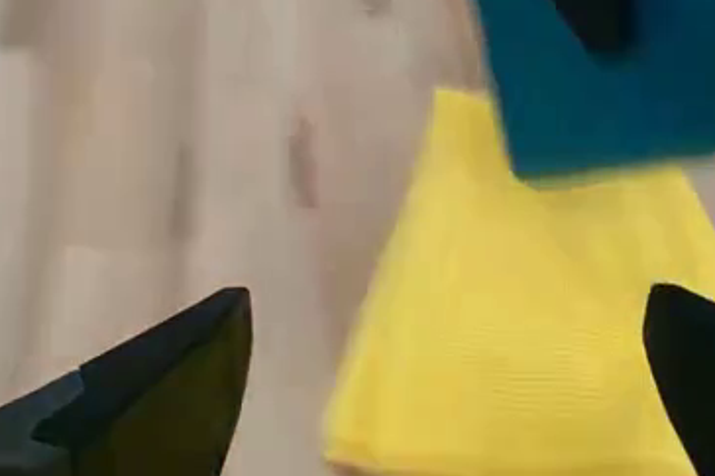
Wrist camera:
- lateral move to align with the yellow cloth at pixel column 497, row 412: 2.1cm to the right
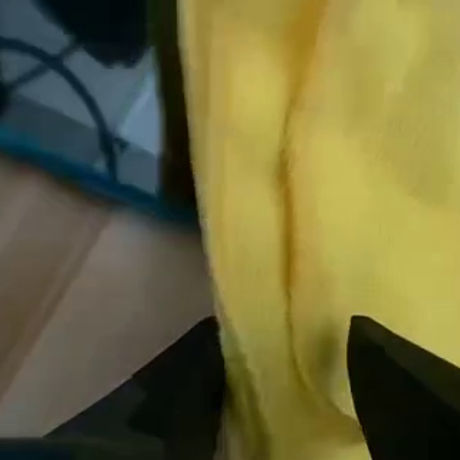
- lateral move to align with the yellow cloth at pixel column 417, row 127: 3.5cm to the right
